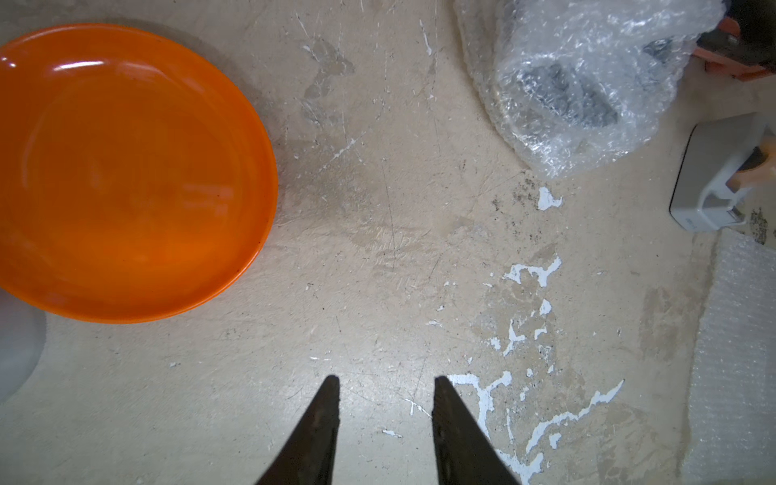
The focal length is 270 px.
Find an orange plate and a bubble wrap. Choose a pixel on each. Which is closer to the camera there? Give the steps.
Orange plate: at (138, 170), depth ≈ 15.6 cm
Bubble wrap: at (575, 68), depth ≈ 18.1 cm
Comparison: 15.6 < 18.1
Closer: orange plate
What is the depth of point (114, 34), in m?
0.15
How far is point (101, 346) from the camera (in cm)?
16.0
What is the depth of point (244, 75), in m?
0.18
